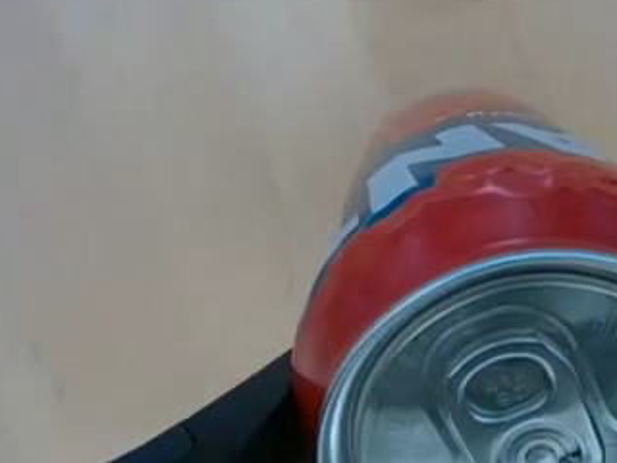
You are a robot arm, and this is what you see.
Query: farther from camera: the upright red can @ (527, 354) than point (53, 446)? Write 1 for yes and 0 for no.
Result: 0
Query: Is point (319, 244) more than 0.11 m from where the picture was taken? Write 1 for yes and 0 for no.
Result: 1
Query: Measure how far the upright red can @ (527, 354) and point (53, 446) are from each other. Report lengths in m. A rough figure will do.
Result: 0.25
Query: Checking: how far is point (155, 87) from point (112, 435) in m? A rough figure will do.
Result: 0.14
